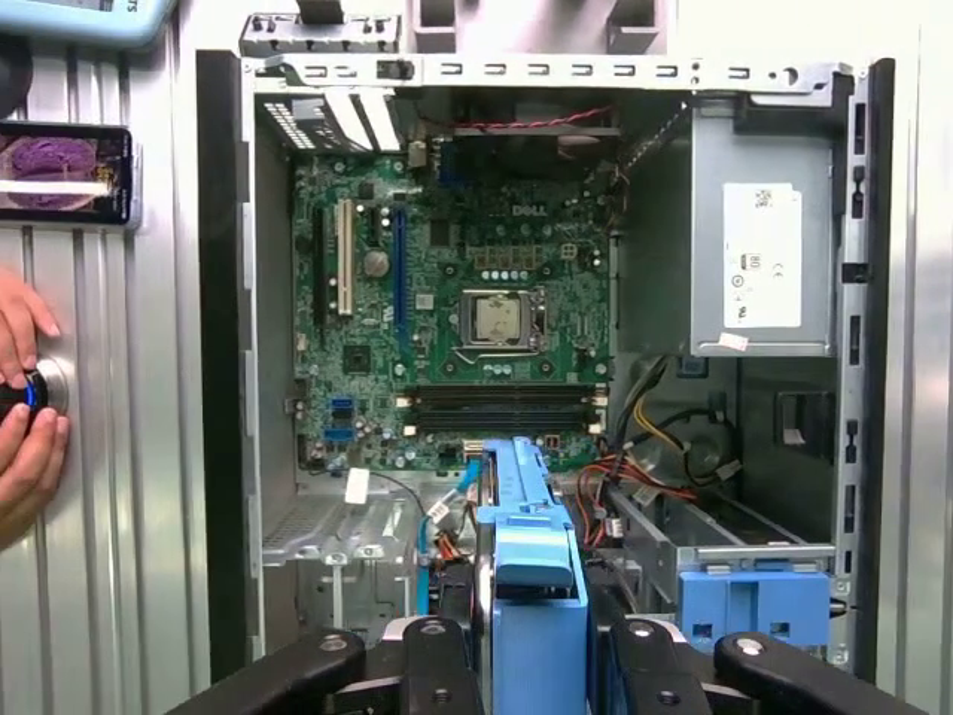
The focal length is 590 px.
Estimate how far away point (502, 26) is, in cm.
45.8
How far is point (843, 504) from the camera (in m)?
0.317
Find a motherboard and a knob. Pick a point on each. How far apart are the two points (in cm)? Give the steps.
Motherboard: pixel (451, 286), depth ~ 45.5 cm
Knob: pixel (45, 391), depth ~ 45.0 cm
Offset across the image ~ 32.4 cm
Depth offset = 45.5 - 45.0 = 0.5 cm
Distance = sqrt(offset across the image**2 + depth offset**2) = sqrt(32.4**2 + 0.5**2) = 32.4 cm
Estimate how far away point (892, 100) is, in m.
0.303
